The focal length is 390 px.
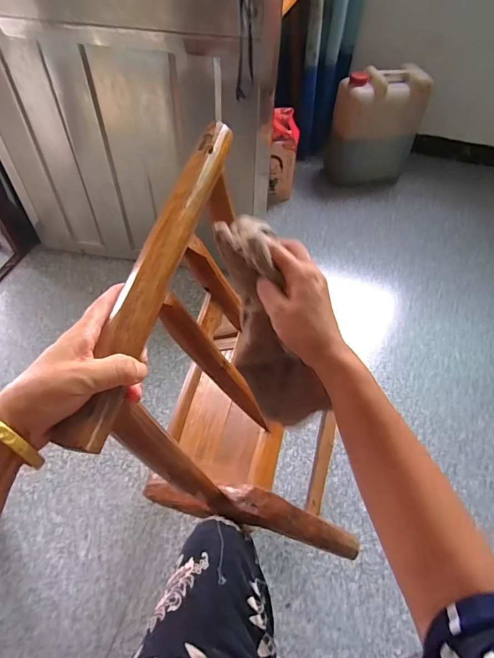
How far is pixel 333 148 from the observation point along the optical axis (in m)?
1.558

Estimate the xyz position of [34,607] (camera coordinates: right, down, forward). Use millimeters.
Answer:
(-407, 534, 745)

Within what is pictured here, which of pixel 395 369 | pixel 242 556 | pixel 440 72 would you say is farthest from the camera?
pixel 440 72

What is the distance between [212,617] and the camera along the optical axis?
44.9 centimetres

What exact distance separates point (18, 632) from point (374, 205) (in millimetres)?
1656

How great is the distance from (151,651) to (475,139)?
2.032 meters

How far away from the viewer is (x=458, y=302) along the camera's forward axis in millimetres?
1289

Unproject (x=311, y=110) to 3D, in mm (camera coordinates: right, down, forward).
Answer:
(264, -893, 1587)

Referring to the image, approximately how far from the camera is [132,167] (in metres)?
1.066

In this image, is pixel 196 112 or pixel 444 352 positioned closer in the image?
pixel 196 112

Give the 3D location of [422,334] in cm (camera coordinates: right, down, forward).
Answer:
(54.2, 1.8, 120.5)

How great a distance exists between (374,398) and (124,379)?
0.637 ft

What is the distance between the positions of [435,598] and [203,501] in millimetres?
345

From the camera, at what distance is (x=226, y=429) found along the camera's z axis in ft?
2.153

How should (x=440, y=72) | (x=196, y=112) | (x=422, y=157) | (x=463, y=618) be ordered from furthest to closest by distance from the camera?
(x=422, y=157) → (x=440, y=72) → (x=196, y=112) → (x=463, y=618)

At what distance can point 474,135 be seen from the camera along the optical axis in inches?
65.88

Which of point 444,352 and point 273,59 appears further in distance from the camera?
point 444,352

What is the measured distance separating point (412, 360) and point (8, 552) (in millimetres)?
1107

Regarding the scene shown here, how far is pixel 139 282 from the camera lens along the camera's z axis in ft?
1.090

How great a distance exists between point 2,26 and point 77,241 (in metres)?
0.580

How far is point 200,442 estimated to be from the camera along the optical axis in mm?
671

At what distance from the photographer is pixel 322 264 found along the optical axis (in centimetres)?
139.5
